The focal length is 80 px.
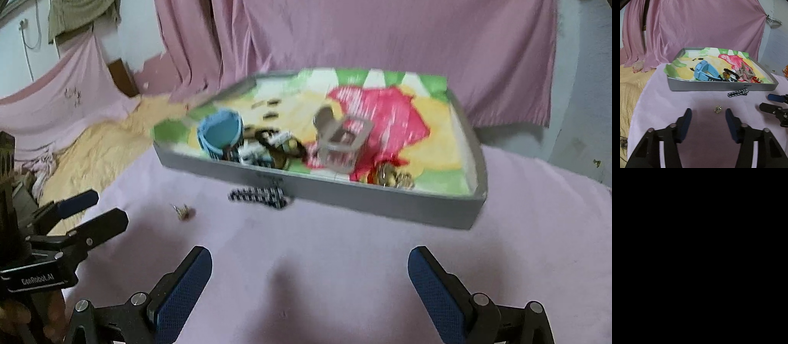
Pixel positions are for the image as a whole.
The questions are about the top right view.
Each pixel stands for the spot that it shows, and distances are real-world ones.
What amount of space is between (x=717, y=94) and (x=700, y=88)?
0.041 m

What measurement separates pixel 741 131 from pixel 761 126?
10.5 cm

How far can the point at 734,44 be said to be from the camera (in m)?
0.884

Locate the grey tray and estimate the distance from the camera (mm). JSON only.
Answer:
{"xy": [710, 87], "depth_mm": 169}

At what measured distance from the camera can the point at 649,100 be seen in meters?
0.144

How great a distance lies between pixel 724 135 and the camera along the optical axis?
0.107m

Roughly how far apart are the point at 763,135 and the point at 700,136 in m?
0.091

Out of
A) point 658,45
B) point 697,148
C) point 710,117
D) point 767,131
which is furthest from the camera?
point 658,45

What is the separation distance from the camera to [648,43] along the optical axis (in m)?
0.708

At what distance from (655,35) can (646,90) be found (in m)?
0.839

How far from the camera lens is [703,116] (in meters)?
0.133

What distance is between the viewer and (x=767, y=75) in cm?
25.1

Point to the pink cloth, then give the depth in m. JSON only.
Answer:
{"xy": [696, 100], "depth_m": 0.159}

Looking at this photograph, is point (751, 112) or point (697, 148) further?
point (751, 112)

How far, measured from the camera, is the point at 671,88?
6.53 inches

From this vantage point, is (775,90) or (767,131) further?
(775,90)

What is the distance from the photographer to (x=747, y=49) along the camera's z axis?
0.928m

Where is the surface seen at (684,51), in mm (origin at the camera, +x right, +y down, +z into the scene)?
(-89, -151, 338)

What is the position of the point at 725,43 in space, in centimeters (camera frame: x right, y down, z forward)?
(25.7, -51.3, 88.5)
